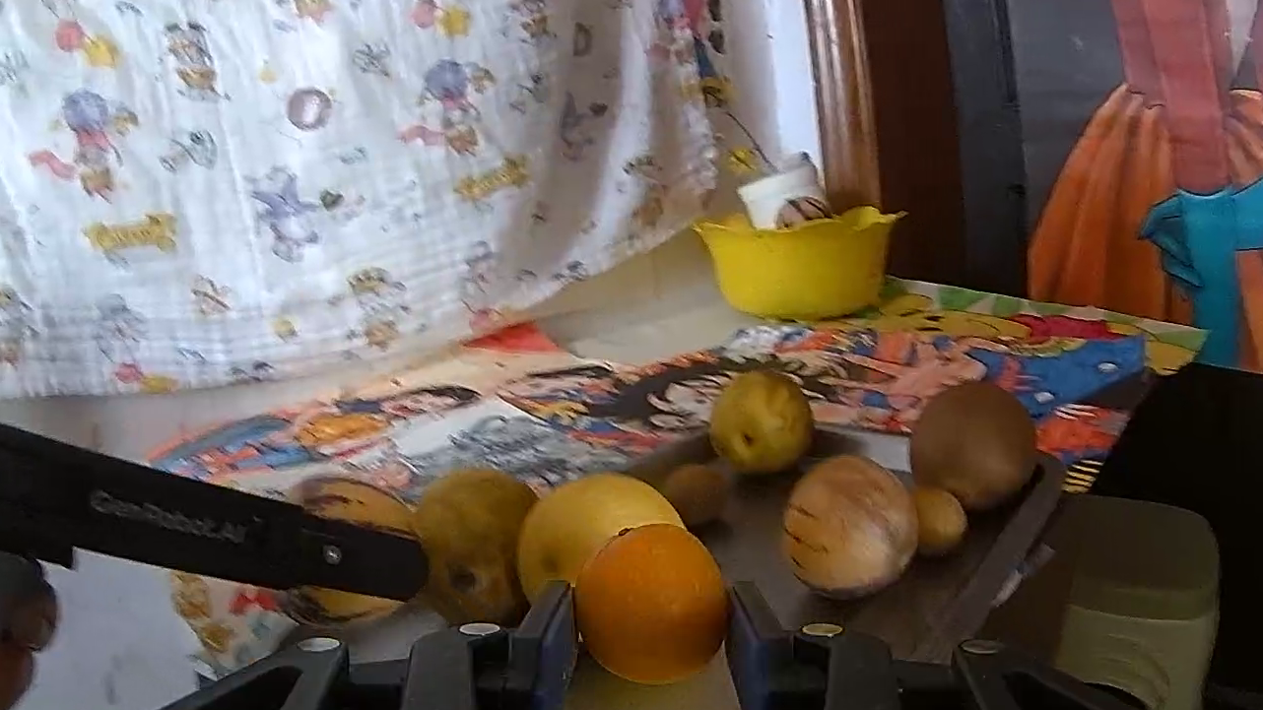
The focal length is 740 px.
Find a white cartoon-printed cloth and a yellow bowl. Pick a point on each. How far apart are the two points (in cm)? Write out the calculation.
White cartoon-printed cloth: at (305, 57), depth ≈ 47.6 cm
Yellow bowl: at (815, 270), depth ≈ 66.5 cm
Difference across the image ≈ 44.5 cm
Depth difference = 66.5 - 47.6 = 18.9 cm
Straight-line distance = sqrt(difference across the image^2 + depth difference^2) = sqrt(44.5^2 + 18.9^2) = 48.3 cm
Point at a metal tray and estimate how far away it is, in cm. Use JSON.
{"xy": [967, 586], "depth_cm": 21.4}
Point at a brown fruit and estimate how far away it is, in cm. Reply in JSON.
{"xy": [973, 439], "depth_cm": 27.8}
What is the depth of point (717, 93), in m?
0.775
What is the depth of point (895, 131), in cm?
79.7
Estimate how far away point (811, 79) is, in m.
0.796
